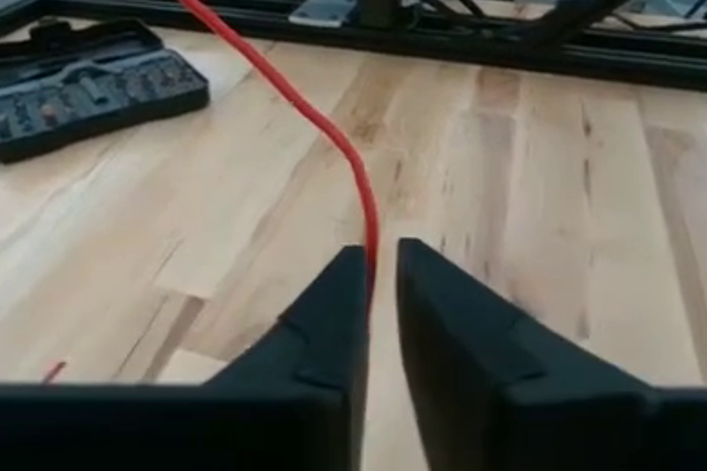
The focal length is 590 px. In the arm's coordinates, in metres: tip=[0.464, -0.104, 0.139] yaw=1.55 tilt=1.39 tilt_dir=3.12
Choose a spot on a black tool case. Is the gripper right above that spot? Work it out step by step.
Black tool case: at (78, 86)
Where the gripper would land: below the image
Error right in the image ≈ -0.198 m
Error up in the image ≈ 0.332 m
Image right, in the arm's axes = (cos(yaw), sin(yaw)) = (cos(1.55), sin(1.55)) = (0.021, 1.000)
Image up, in the arm's axes = (-sin(yaw), cos(yaw)) = (-1.000, 0.021)
Move = error right × image right + error up × image up = -0.198 × (0.021, 1.000) + 0.332 × (-1.000, 0.021) = (-0.336, -0.191) m
Target = tip + move = (0.464, -0.104) + (-0.336, -0.191) = (0.128, -0.295) m
Length of the move = √((-0.336)² + (-0.191)²) = 0.386 m
Lined up (within 0.02 m)? 0.386 ≥ 0.02, so no
